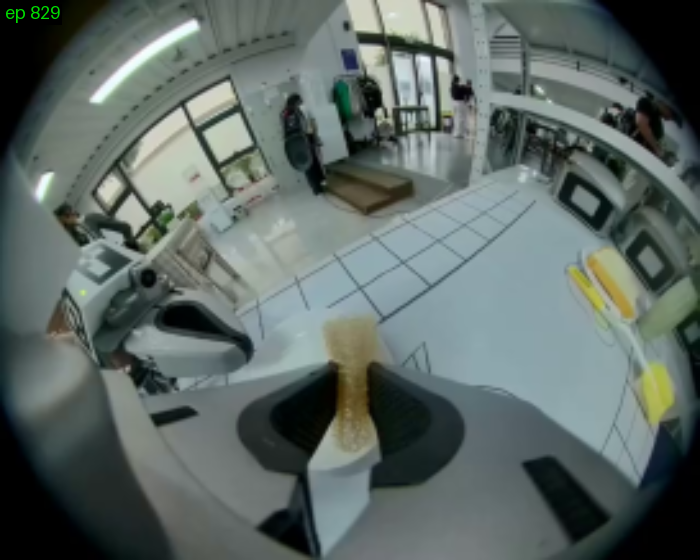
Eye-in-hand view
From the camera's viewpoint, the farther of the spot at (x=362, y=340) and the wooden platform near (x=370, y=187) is the wooden platform near (x=370, y=187).
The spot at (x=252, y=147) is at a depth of 2.27 m.
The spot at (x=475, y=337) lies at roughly 0.14 m from the camera.
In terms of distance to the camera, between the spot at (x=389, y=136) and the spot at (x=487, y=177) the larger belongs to the spot at (x=389, y=136).
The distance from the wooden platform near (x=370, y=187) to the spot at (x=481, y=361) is 2.17 m.
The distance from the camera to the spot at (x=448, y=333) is 0.15 m.
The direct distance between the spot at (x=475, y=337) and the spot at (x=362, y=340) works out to 0.12 m.
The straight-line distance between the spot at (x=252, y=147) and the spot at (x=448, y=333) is 3.87 m.
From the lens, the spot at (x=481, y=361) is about 0.12 m away.
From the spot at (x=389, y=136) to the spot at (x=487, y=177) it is 3.40 m.
